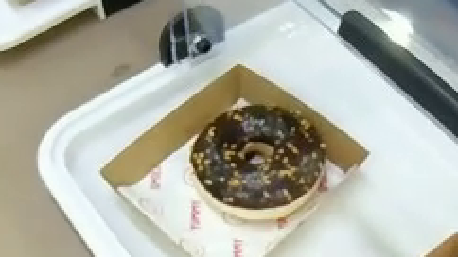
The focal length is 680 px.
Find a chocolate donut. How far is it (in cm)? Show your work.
Pixel: (260, 155)
Edges: (192, 162), (324, 162)
Size in pixels = 324 − 192 = 132 px
Actual size ≈ 9.2 cm
Depth = focal length × actual size / size in pixels = 680 × 9.2 / 132 = 47.4 cm
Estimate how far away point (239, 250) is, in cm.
46.1
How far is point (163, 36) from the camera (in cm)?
50.1
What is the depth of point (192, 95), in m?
0.500
